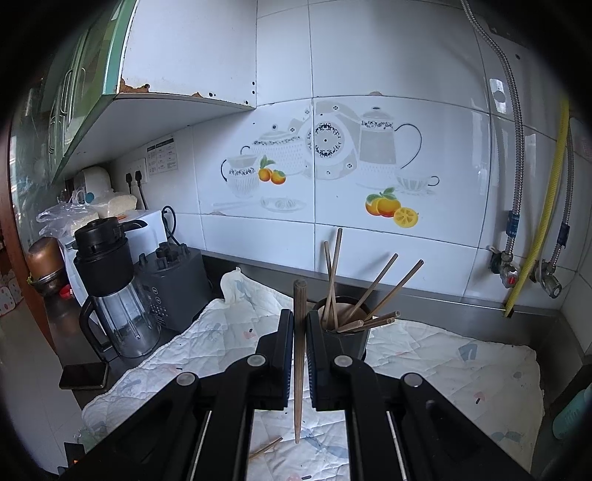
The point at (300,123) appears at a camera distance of 381 millimeters.
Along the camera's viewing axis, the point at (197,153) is 504 millimeters out.
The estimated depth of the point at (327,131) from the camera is 369 millimeters.
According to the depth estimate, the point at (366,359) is 398 millimeters from the camera.
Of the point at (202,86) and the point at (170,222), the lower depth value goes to the point at (202,86).
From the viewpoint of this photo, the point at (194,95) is 254 millimeters away.
